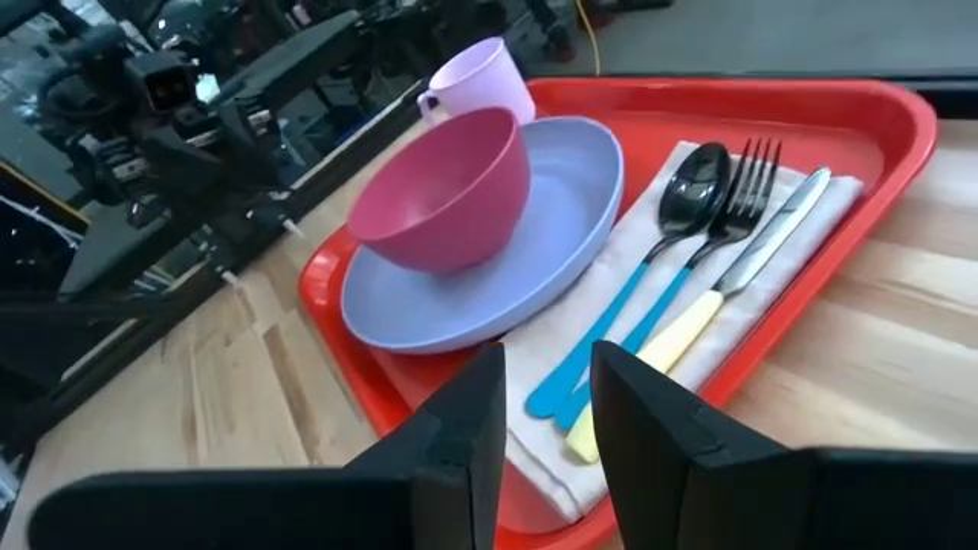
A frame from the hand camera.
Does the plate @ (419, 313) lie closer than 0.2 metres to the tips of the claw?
No.

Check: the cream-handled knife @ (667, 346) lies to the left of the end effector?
No.

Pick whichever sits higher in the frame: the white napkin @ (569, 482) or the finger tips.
The finger tips.

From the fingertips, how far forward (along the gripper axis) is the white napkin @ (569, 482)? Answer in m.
0.08 metres.

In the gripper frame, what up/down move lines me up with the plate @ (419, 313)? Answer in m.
0.11 metres down.

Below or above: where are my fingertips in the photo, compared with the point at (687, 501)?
Above.

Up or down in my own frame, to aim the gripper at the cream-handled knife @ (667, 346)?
Down.

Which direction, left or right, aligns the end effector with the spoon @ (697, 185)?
Right.

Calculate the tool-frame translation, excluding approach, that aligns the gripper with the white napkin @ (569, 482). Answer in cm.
2 centimetres to the right, then 11 centimetres down.

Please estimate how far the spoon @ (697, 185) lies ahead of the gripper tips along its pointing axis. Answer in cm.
21 centimetres.

